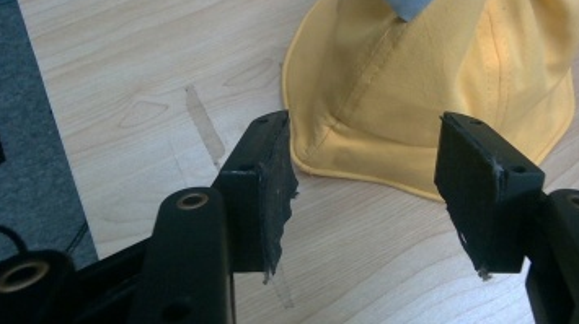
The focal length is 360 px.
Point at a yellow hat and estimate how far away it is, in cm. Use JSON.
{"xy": [379, 70], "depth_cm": 15.8}
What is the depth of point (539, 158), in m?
0.222
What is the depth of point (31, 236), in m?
0.766
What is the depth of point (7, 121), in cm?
84.8
